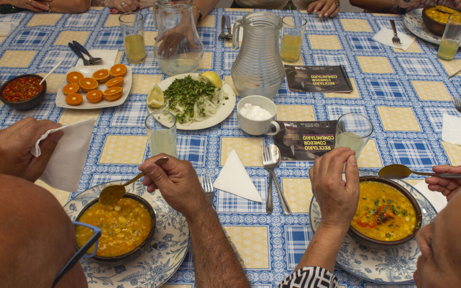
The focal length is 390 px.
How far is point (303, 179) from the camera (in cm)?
90.9
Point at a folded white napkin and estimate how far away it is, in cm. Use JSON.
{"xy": [67, 156], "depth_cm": 80.4}
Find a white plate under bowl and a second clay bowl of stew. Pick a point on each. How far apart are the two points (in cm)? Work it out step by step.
White plate under bowl: at (155, 252), depth ~ 74.6 cm
Second clay bowl of stew: at (118, 229), depth ~ 73.6 cm
Gap in the image plane ~ 8.3 cm
Depth gap = 74.6 - 73.6 = 1.0 cm
Straight-line distance = sqrt(gap in the image plane**2 + depth gap**2) = sqrt(8.3**2 + 1.0**2) = 8.4 cm
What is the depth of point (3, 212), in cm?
45.0
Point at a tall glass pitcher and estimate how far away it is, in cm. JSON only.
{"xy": [258, 55], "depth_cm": 102.1}
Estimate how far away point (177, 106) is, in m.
1.038
